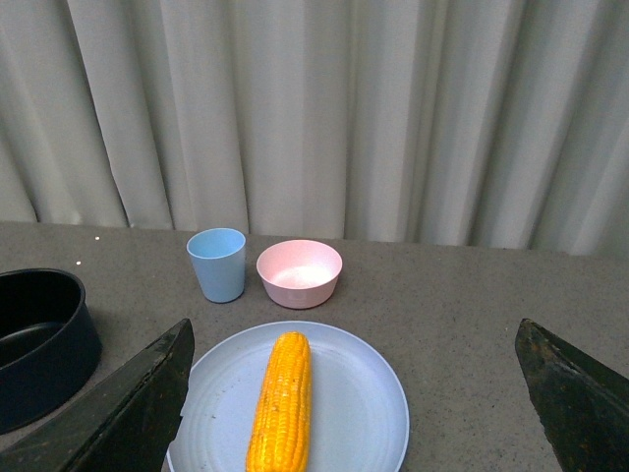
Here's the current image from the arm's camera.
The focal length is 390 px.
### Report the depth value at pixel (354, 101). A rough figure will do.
61 centimeters

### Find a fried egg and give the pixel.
not visible

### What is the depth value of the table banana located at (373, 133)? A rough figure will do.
table banana not visible

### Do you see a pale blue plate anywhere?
yep

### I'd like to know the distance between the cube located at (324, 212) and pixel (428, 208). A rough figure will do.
can't see any cube

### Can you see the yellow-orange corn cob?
yep

